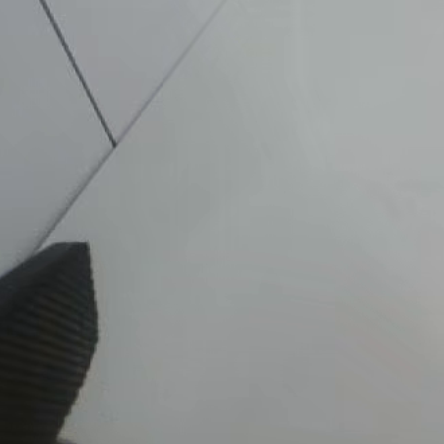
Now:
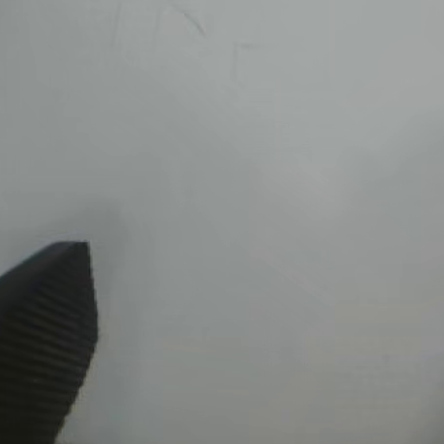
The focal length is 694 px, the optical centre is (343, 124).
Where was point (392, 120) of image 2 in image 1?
out of view
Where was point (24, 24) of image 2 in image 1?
[267, 186]
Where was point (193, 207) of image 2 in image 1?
[366, 354]
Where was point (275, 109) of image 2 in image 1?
[441, 290]
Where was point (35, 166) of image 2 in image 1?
[256, 293]
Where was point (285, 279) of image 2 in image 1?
[430, 431]
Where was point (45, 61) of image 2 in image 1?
[276, 215]
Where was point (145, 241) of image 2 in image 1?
[326, 372]
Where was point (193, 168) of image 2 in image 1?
[371, 323]
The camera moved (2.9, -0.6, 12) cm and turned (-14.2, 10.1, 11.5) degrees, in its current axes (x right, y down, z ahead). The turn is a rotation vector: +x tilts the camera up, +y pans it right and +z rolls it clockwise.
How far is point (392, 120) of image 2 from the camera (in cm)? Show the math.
Same point in image 1: out of view, so can't triangulate
Depth ~ 37.9 cm
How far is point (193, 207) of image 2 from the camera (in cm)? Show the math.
Same point in image 1: (366, 354)
Lens distortion: small
Without the rotation = (366, 354) rotated by (14.2, -10.1, -11.5) degrees = (272, 179)
Parallax in x = 272 - 193 = 79 px
Pixels from centre = 272 - 343 = -71 px
Depth = (focal length * move right - pixels from centre * move ahead) / parallax = (694 * 2.9 - (-71) * 12) / 79 = (2012.6 - (-852)) / 79 = 2864.6 / 79 = 36.3 cm
